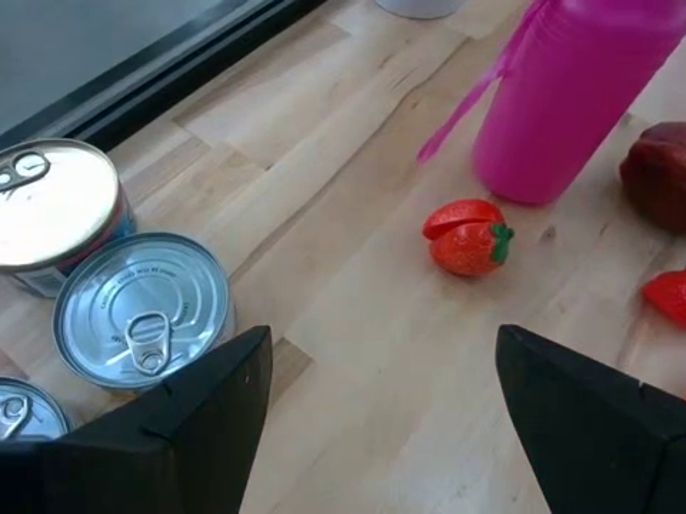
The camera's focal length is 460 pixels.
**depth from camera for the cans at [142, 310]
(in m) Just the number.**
0.231

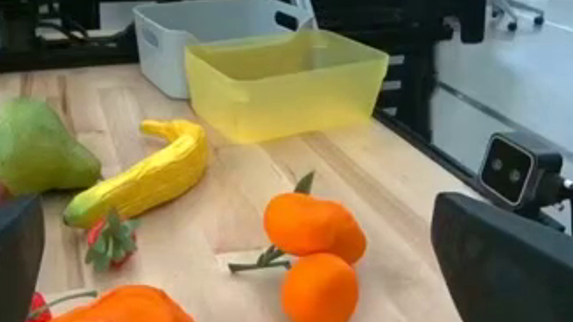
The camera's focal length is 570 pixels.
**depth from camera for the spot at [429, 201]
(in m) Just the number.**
0.483

